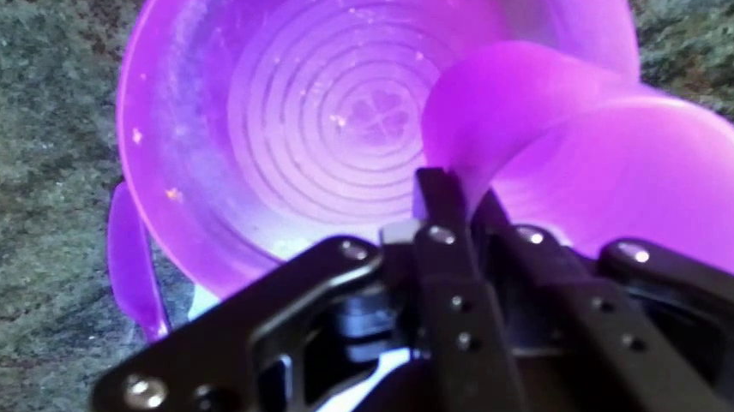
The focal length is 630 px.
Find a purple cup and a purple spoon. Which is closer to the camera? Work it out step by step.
Purple cup: pixel (628, 176), depth ≈ 18.5 cm
Purple spoon: pixel (132, 259), depth ≈ 31.2 cm
Comparison: 18.5 < 31.2
Answer: purple cup
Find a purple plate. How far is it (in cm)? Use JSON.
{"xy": [311, 32], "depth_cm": 22.5}
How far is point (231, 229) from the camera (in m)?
0.249
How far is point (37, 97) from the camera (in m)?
0.275
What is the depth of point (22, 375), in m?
0.336
